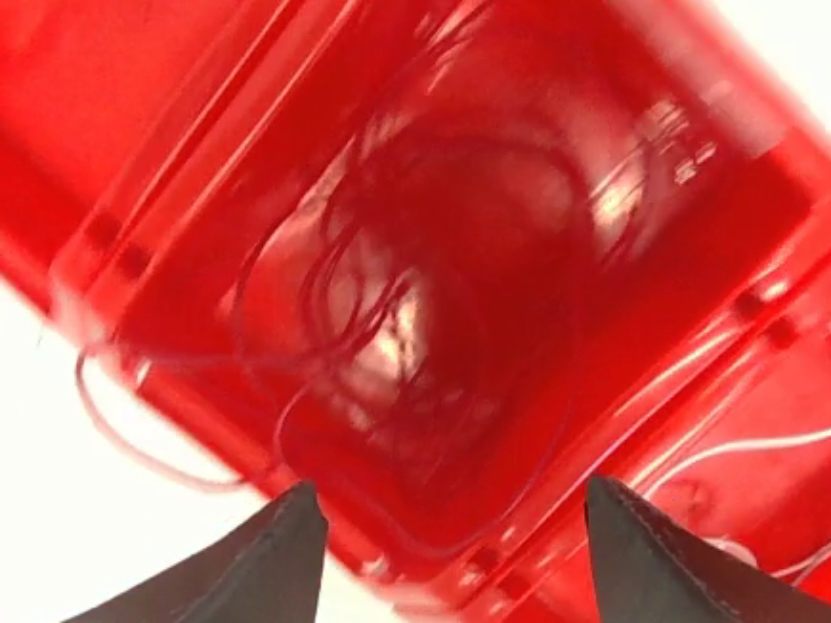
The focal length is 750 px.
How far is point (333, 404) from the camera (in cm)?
25.7
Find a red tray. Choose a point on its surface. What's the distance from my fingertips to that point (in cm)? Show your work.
Where the fingertips would meet: at (453, 492), depth ≈ 14.9 cm
Red tray: at (125, 111), depth ≈ 23.5 cm
Ahead = object depth - fingertip depth = 23.5 - 14.9 = 8.6 cm
Right of the fingertips ≈ -10.5 cm
Down from the fingertips ≈ -11.1 cm
Distance = sqrt(ahead^2 + right^2 + down^2) = sqrt(8.6^2 + (-10.5)^2 + (-11.1)^2) = 17.5 cm
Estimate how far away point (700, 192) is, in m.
0.221
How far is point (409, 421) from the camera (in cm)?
25.7
